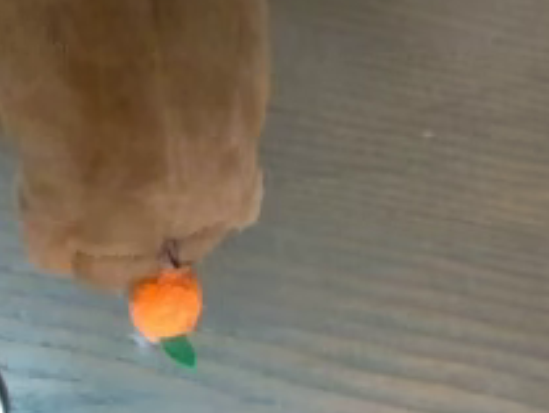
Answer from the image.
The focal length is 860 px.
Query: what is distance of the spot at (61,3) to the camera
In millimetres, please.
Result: Somewhere near 194 mm.
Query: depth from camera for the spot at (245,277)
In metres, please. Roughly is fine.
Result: Depth: 0.29 m.
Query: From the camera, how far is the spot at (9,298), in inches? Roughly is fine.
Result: Around 11 in.
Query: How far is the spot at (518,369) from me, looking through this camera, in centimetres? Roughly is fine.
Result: Around 31 cm.
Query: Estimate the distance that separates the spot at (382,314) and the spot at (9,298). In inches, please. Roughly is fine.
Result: Estimated: 5 in.
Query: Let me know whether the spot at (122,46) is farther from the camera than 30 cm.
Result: no
